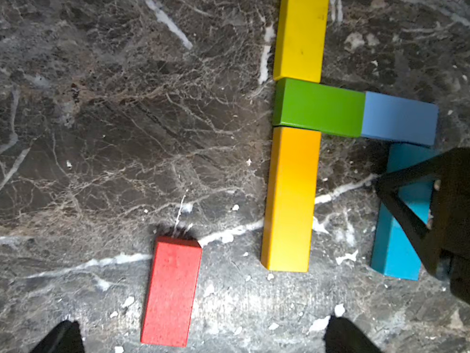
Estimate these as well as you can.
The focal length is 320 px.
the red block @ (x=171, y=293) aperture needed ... 3.1 cm
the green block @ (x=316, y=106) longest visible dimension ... 6.4 cm
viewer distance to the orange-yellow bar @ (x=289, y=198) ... 21.3 cm
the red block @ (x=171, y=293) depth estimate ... 20.0 cm
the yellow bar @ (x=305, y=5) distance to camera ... 21.3 cm
